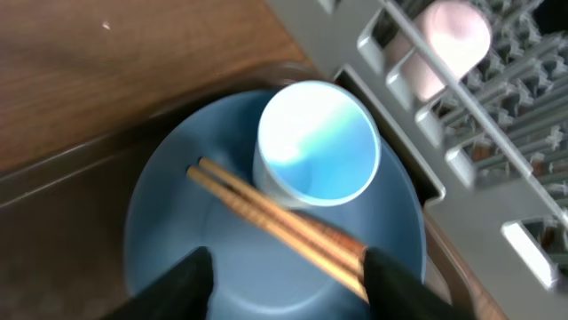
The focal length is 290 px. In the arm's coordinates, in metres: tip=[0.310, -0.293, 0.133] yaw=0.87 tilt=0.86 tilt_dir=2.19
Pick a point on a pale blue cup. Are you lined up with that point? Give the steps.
Pale blue cup: at (318, 140)
Where the gripper would land if lowered vertically: (235, 266)
Gap right in the image ≈ 0.052 m
Gap up in the image ≈ 0.092 m
Image right, in the arm's axes = (cos(yaw), sin(yaw)) = (cos(0.87), sin(0.87)) = (0.645, 0.764)
Image up, in the arm's axes = (-sin(yaw), cos(yaw)) = (-0.764, 0.645)
Move = gap right × image right + gap up × image up = 0.052 × (0.645, 0.764) + 0.092 × (-0.764, 0.645) = (-0.037, 0.099) m
Target = tip + move = (0.310, -0.293) + (-0.037, 0.099) = (0.273, -0.194) m
Length of the move = √((-0.037)² + 0.099²) = 0.106 m
Lined up (within 0.02 m)? 0.106 ≥ 0.02, so no
